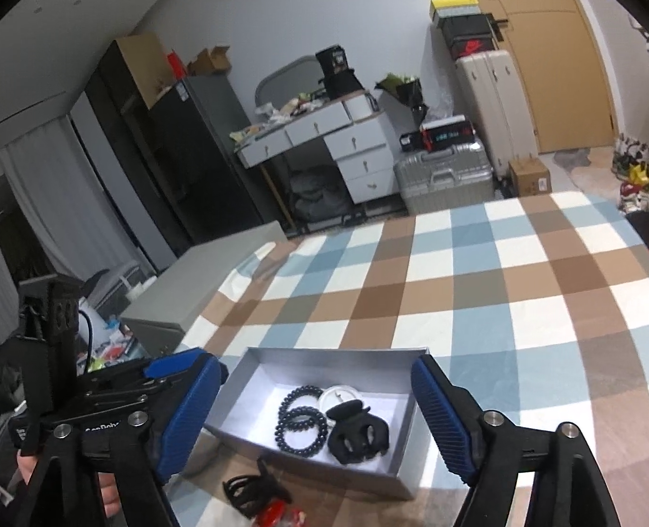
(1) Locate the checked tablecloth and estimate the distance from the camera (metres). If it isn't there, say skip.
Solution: 522,291, 0.26 m
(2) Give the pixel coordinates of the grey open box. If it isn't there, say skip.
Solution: 257,367
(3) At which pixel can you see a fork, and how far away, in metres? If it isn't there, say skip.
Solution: skip
